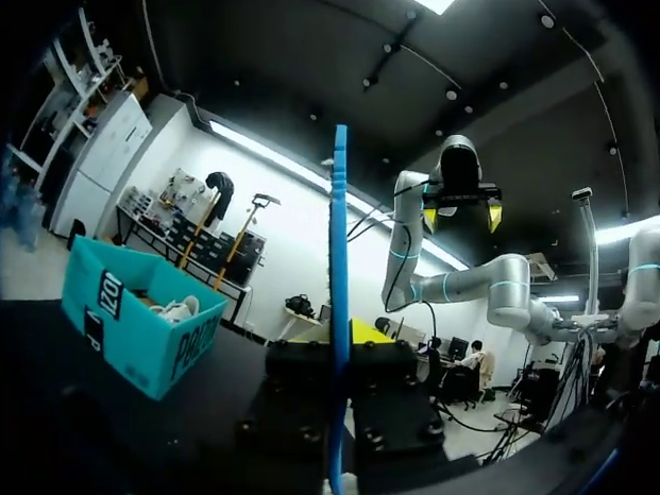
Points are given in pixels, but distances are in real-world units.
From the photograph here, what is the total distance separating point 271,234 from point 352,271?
1.33 m

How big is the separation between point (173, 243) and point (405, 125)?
3.42 m

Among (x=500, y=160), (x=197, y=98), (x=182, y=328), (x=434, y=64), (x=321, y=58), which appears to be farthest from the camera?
(x=197, y=98)

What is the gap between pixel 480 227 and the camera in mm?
3666

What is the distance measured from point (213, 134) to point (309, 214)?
227.8cm

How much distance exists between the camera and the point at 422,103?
2.06 metres

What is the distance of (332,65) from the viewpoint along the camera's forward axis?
199.1cm

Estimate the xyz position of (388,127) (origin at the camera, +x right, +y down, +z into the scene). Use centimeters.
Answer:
(78.5, -162.4, 266.7)

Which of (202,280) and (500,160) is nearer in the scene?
(500,160)

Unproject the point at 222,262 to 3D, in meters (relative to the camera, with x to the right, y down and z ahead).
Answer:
(-1.336, 0.198, 2.563)

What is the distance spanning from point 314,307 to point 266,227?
1.35m

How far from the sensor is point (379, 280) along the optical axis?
3493 millimetres

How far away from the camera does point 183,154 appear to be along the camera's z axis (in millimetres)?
2972

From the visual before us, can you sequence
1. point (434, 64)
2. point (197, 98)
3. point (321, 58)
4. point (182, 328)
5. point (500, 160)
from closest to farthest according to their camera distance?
point (182, 328) < point (434, 64) < point (321, 58) < point (500, 160) < point (197, 98)

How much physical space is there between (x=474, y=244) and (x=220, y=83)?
559.1 cm

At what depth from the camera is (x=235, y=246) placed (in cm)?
230.9

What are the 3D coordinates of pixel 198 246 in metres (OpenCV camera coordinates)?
(-1.672, 0.005, 2.494)

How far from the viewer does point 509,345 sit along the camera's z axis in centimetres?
344.1

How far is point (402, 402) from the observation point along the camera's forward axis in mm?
57

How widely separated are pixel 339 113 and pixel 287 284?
254.6 cm

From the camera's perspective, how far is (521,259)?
16.40 inches

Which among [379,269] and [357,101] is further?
[379,269]

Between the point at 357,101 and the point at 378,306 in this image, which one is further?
the point at 378,306
